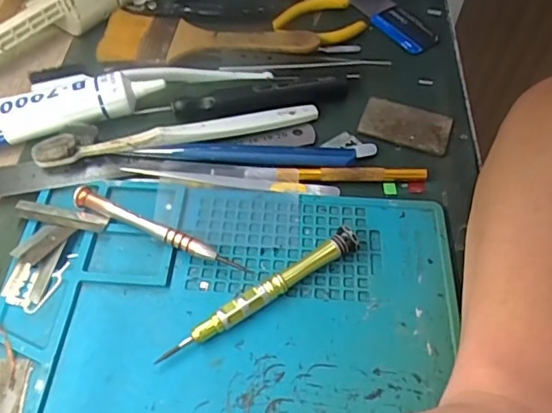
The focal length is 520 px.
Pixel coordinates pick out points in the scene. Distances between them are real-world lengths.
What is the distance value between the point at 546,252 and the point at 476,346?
0.187ft

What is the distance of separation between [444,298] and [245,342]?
0.367 ft

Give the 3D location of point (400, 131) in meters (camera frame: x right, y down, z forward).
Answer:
(0.086, -0.052, 0.359)

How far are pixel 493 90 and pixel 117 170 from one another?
0.274 metres

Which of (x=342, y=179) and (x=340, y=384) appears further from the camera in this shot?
(x=342, y=179)

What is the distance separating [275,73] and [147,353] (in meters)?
0.220

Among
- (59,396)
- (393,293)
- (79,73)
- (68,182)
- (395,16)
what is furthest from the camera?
(395,16)

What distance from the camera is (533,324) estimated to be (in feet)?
0.736

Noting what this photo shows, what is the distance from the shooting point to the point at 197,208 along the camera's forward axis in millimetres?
321

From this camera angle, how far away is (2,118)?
1.113 ft

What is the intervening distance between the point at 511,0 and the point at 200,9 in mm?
248

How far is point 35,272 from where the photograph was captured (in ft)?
0.944

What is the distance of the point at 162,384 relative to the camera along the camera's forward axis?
0.261m

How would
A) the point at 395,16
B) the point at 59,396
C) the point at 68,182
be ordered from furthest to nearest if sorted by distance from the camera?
the point at 395,16 > the point at 68,182 > the point at 59,396

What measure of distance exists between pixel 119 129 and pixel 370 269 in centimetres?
19.3

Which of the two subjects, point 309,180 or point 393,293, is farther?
point 309,180

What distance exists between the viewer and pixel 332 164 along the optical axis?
0.333 m

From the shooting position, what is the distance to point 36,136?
0.339 meters

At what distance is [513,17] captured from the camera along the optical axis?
322 millimetres

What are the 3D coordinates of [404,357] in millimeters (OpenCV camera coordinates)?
(66, 78, 270)

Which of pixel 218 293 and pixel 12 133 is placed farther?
pixel 12 133

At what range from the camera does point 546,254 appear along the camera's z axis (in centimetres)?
24.5

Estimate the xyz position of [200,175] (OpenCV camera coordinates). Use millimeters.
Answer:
(-47, -20, 327)
